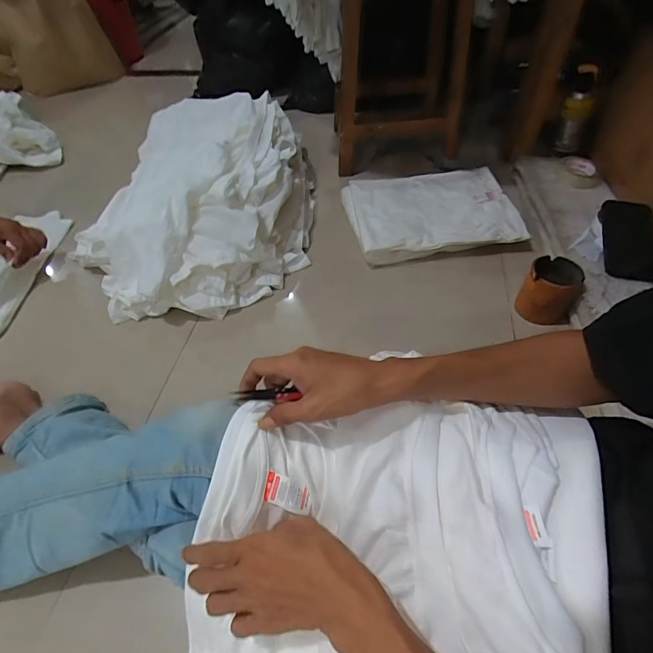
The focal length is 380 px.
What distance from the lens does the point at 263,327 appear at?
29.44 inches

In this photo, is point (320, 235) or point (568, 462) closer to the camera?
point (568, 462)

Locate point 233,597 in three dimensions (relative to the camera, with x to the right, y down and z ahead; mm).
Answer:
(-77, 224, 316)

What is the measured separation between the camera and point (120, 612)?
0.456m

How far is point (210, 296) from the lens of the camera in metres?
0.741

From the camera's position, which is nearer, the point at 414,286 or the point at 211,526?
the point at 211,526

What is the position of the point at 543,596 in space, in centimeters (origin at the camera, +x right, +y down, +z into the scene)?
(15.5, 19.3, 27.3)

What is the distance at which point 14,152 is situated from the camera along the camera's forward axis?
1245 millimetres

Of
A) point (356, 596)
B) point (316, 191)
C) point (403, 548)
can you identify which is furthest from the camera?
point (316, 191)

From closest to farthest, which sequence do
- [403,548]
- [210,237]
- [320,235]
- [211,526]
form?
[403,548]
[211,526]
[210,237]
[320,235]

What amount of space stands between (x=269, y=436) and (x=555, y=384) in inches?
11.00

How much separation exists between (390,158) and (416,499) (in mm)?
1050

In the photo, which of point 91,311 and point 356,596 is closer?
point 356,596

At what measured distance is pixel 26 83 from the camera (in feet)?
6.606

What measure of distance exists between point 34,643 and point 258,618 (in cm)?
34.8

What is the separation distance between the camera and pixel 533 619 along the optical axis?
267 mm

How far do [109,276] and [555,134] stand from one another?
1118 millimetres

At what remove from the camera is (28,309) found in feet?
2.620

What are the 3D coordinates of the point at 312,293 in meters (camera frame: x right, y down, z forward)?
(-0.029, -0.068, 0.791)

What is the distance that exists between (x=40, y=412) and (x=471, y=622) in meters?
0.609

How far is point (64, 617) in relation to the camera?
1.509 feet

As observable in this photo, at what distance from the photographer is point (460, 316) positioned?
0.738 m

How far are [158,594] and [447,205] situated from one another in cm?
87.4
